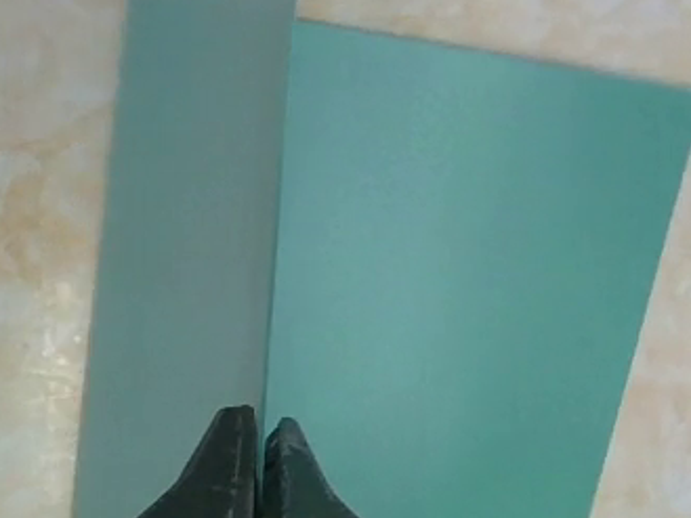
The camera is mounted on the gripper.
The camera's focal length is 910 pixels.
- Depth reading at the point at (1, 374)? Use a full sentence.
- The camera sees the point at (1, 374) at a depth of 13.6 in.
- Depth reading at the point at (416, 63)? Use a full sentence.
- The camera sees the point at (416, 63) at a depth of 14.4 in.
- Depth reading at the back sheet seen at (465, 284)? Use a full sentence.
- The camera sees the back sheet seen at (465, 284) at a depth of 15.4 in.
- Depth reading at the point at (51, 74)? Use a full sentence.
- The camera sees the point at (51, 74) at a depth of 12.9 in.
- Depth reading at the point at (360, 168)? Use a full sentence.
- The camera sees the point at (360, 168) at a depth of 14.5 in.
